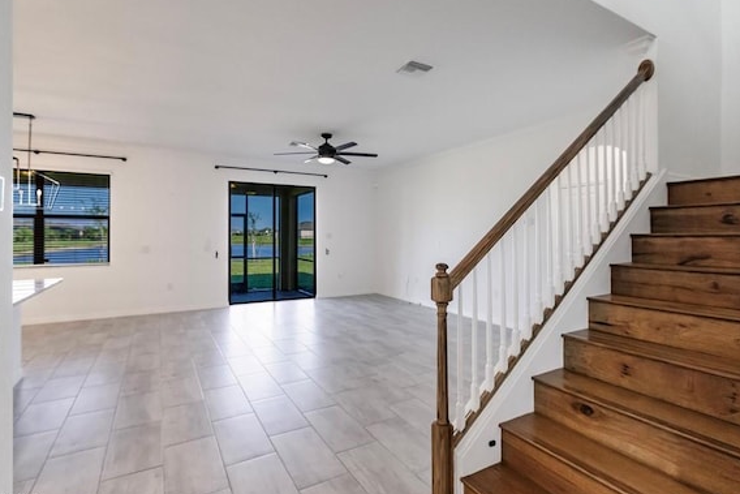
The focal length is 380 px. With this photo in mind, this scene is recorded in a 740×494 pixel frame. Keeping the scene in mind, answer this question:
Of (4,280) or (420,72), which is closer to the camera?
(4,280)

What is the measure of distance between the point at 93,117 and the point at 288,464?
467cm

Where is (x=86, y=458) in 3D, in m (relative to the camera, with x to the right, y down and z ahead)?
(-1.63, 1.21, 2.19)

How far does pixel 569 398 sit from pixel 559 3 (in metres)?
2.31

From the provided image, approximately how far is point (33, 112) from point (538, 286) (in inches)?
220

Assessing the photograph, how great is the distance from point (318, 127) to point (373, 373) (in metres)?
3.16

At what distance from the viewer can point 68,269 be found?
5583 millimetres

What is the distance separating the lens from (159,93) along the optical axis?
3696mm

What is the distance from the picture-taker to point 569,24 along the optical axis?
2552 mm

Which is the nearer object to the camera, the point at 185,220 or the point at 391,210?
the point at 185,220

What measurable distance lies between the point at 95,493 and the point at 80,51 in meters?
3.00

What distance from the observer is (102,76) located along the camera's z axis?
3282 millimetres

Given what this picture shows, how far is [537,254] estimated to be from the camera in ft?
6.70

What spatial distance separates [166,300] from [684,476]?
6643 millimetres

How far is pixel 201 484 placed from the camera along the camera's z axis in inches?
77.4

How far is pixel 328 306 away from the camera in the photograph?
672cm

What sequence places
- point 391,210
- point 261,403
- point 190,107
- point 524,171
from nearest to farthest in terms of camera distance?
1. point 261,403
2. point 190,107
3. point 524,171
4. point 391,210

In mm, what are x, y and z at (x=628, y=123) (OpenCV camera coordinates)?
(1900, -914, 2753)

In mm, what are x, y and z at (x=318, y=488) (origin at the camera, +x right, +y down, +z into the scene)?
(-263, 1223, 1941)

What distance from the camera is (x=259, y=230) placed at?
7707 millimetres

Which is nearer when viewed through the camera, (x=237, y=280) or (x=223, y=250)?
(x=223, y=250)

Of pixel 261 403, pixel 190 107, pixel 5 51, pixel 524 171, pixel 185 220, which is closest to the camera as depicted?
pixel 5 51

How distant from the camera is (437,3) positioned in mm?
2301
